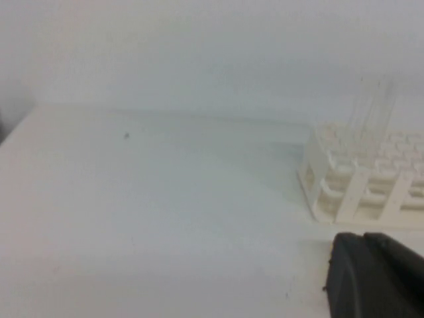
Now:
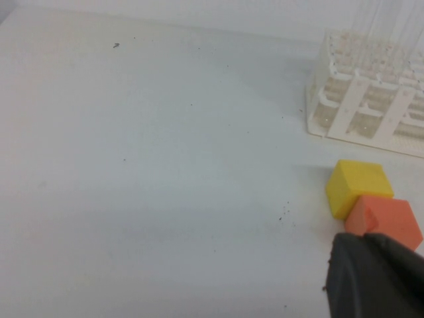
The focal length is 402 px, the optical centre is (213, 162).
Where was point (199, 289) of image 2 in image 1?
out of view
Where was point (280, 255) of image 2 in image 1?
out of view
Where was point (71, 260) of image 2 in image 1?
out of view
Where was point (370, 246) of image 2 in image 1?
on the gripper
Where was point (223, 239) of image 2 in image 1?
out of view
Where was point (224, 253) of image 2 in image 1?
out of view
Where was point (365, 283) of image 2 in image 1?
on the gripper
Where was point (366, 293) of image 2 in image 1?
on the gripper
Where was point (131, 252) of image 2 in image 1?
out of view
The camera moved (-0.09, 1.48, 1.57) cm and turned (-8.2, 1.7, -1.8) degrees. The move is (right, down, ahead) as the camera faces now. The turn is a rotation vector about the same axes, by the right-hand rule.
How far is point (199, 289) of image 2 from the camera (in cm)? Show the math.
In image 1: out of view, so can't triangulate
Estimated depth ≈ 24.1 cm
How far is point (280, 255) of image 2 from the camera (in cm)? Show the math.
In image 1: out of view, so can't triangulate
Estimated depth ≈ 26.3 cm
